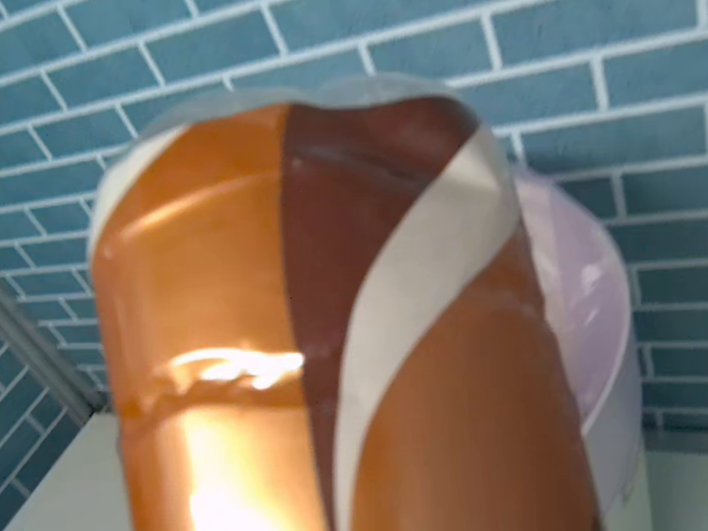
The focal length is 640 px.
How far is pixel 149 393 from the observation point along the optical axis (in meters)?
0.069

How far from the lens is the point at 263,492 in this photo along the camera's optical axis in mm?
62

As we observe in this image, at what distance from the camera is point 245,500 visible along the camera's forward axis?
6.3 centimetres

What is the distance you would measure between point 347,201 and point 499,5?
372 millimetres

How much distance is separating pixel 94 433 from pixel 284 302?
92.4 cm

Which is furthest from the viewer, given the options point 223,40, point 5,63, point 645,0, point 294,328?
point 5,63

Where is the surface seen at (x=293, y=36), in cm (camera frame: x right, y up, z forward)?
(-4.1, 15.5, 46.7)

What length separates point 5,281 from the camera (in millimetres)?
857

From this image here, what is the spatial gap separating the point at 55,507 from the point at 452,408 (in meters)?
0.879

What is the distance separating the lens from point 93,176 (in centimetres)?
65.9

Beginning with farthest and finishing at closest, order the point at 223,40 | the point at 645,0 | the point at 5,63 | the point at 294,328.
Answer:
the point at 5,63 > the point at 223,40 > the point at 645,0 > the point at 294,328

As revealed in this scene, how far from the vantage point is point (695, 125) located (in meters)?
0.391

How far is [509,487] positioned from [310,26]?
43.5 cm

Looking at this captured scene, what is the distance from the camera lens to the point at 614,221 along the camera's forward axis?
1.502 feet

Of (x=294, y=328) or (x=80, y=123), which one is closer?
(x=294, y=328)

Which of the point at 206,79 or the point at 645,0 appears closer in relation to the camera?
the point at 645,0

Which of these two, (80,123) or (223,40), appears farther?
(80,123)

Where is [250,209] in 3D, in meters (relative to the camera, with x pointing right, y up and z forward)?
(-0.010, 0.005, 0.067)

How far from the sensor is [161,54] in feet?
1.724

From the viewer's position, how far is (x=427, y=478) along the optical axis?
0.201 feet

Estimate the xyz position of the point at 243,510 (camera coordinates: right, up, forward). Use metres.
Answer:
(-0.010, -0.022, 0.063)

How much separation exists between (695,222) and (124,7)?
1.485ft

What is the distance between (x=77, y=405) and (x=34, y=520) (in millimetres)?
169
